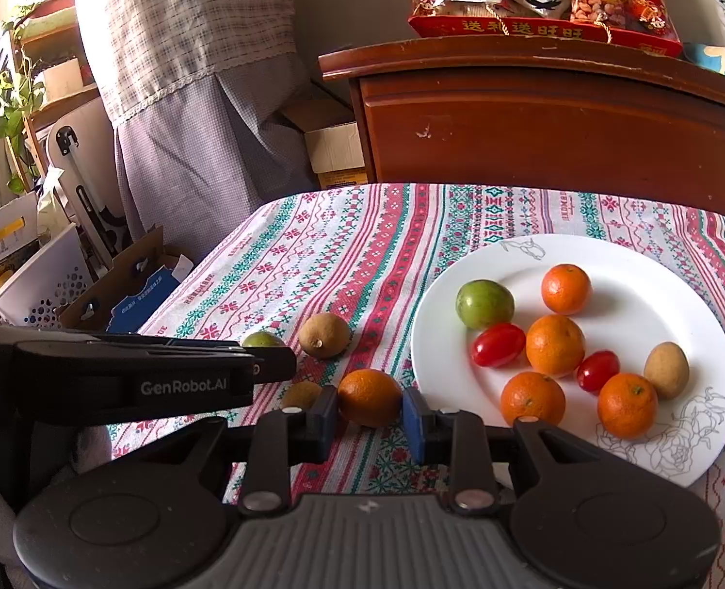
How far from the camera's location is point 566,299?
18.9 centimetres

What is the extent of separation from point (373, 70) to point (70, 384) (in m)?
0.343

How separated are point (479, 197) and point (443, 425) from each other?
0.275 m

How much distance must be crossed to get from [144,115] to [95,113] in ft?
0.814

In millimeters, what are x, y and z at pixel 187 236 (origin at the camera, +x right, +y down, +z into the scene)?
(-303, -103, 572)

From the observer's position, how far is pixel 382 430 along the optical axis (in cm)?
17.2

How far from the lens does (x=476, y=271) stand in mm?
238

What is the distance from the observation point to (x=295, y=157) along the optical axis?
53.9 cm

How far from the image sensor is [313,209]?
1.245 feet

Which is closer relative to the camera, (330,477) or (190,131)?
(330,477)

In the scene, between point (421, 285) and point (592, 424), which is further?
point (421, 285)

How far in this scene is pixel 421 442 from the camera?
0.095 metres

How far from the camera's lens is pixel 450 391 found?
0.168m

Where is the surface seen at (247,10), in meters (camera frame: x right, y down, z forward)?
(-0.187, -0.463, 0.429)

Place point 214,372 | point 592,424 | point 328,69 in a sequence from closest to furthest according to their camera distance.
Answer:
point 214,372
point 592,424
point 328,69

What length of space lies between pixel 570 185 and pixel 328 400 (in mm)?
323

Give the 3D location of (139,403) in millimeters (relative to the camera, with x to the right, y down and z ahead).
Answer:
(-65, 31, 88)

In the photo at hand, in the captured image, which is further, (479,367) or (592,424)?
(479,367)

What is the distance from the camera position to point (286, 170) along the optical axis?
54.8 cm

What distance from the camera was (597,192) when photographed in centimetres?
29.8

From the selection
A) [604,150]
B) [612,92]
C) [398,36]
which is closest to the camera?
[612,92]

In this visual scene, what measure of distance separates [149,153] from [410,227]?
461 millimetres
